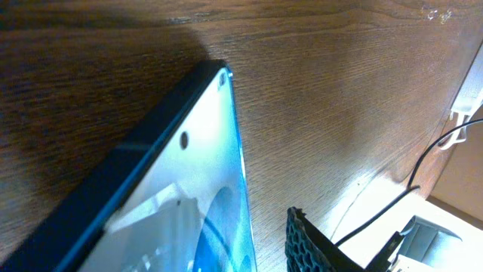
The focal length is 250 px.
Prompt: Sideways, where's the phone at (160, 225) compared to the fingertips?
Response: It comes to 2.2 cm to the left.

